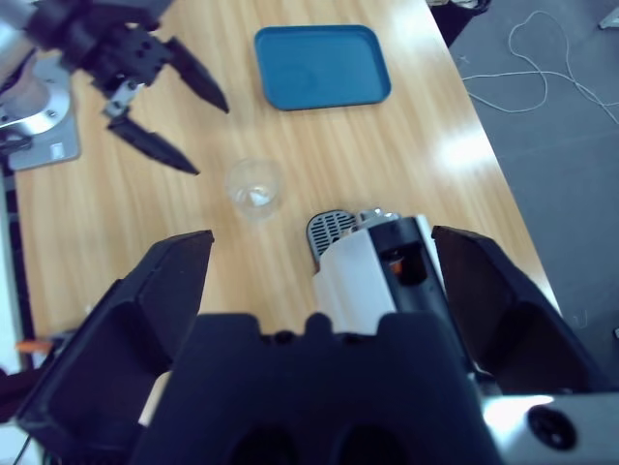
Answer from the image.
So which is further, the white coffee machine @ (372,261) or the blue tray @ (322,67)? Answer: the blue tray
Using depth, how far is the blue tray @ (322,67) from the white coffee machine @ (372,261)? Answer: ~44.6cm
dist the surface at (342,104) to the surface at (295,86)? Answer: ~9.0cm
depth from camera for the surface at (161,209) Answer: ~43.5cm
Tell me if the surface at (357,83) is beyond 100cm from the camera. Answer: nope
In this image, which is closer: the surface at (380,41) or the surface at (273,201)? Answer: the surface at (273,201)
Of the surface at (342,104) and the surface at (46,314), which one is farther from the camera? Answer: the surface at (342,104)
